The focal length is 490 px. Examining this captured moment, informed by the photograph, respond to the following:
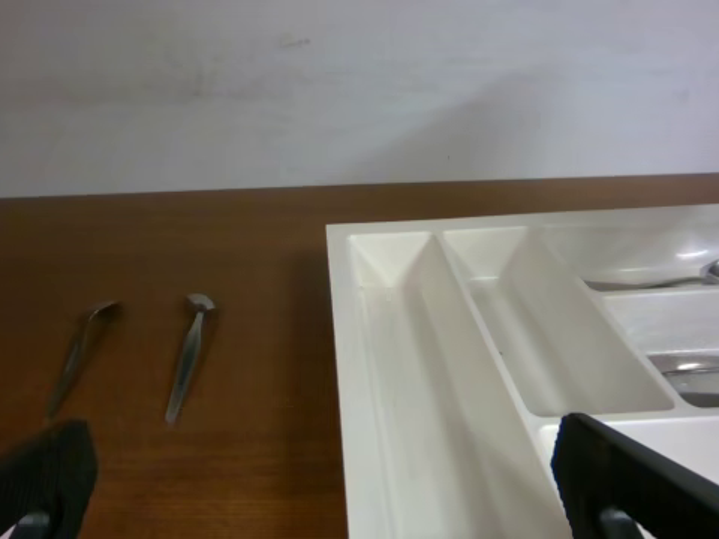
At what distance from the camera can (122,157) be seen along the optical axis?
59.2cm

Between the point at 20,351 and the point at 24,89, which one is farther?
the point at 24,89

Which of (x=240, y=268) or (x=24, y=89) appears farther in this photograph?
(x=24, y=89)

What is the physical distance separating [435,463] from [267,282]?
8.80 inches

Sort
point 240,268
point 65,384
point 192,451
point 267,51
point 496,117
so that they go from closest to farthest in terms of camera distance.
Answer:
1. point 192,451
2. point 65,384
3. point 240,268
4. point 267,51
5. point 496,117

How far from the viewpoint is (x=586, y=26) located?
1.803 feet

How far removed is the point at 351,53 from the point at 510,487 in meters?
0.470

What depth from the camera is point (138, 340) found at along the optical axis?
370mm

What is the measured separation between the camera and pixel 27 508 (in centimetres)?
7.2

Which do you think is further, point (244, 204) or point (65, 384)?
point (244, 204)

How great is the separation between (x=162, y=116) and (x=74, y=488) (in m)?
0.567

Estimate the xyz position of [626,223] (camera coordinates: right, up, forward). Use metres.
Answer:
(0.224, 0.038, 0.422)

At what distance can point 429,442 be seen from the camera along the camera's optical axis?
0.978 ft

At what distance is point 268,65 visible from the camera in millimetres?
551

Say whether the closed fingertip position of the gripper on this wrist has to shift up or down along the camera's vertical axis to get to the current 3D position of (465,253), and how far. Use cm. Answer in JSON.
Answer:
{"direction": "up", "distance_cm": 4.7}

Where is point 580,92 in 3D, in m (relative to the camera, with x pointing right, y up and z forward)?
(0.258, 0.208, 0.585)

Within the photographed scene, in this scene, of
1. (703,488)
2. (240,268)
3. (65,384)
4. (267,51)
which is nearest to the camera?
(703,488)

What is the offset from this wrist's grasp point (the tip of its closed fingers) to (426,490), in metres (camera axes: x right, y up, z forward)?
(0.044, -0.089, 0.177)

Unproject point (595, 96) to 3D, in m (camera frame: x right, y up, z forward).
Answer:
(0.276, 0.204, 0.588)

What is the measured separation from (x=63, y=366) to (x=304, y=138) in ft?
1.220

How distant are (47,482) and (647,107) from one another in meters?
0.691

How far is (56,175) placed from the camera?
0.598 meters

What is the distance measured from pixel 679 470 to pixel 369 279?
0.353 meters

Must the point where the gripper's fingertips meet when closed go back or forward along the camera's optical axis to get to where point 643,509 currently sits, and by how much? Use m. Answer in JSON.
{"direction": "back", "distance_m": 0.022}

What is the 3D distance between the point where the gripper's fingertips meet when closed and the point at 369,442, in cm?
14.5

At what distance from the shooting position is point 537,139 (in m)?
0.610

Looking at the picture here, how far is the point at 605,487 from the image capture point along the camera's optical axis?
0.082 meters
